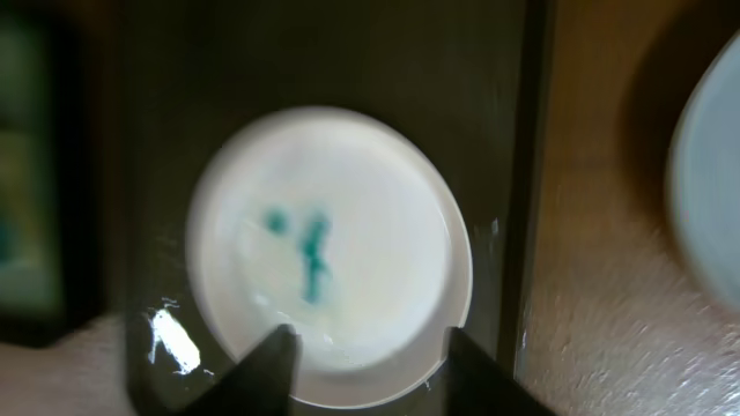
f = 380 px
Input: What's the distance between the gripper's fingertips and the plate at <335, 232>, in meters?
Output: 0.152 meters
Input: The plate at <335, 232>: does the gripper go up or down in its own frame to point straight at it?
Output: down
